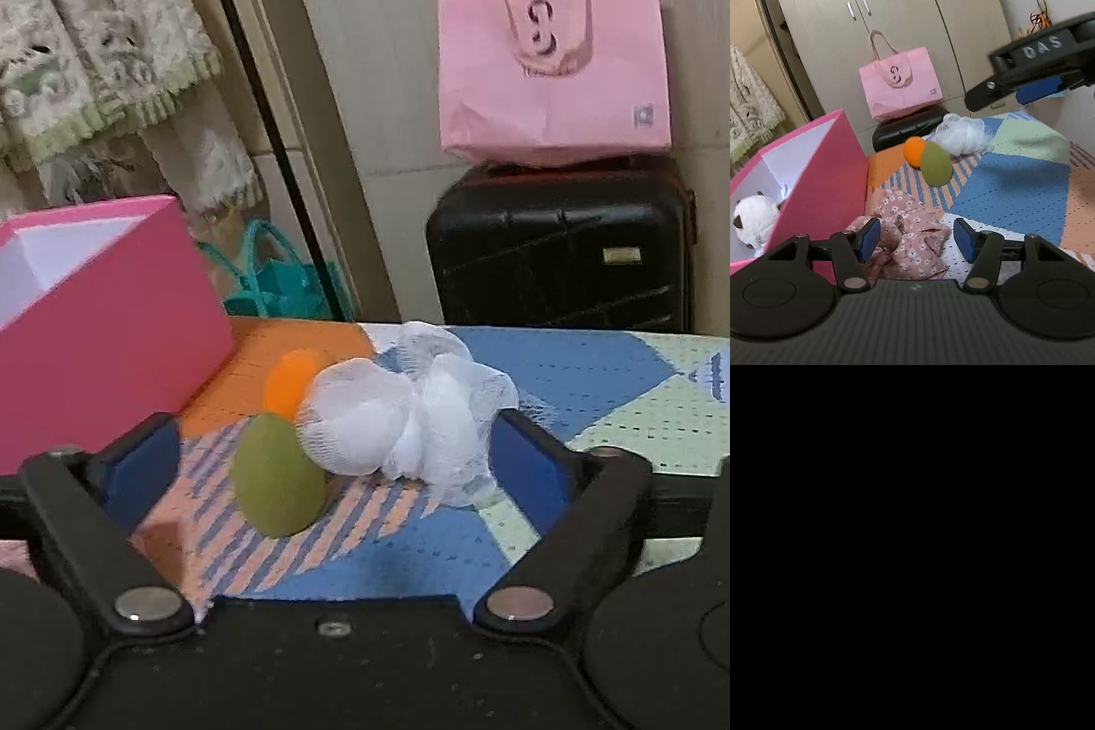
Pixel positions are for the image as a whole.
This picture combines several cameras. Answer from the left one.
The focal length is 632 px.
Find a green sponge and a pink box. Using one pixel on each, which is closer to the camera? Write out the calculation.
Green sponge: pixel (278, 481), depth ≈ 24.8 cm
Pink box: pixel (74, 337), depth ≈ 29.5 cm
Depths: 24.8 < 29.5
Closer to the camera: green sponge
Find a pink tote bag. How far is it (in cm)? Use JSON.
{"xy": [555, 57], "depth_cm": 73.5}
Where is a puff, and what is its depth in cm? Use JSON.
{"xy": [403, 422], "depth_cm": 24.0}
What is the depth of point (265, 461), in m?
0.250
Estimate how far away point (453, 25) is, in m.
0.812
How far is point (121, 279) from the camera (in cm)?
32.4
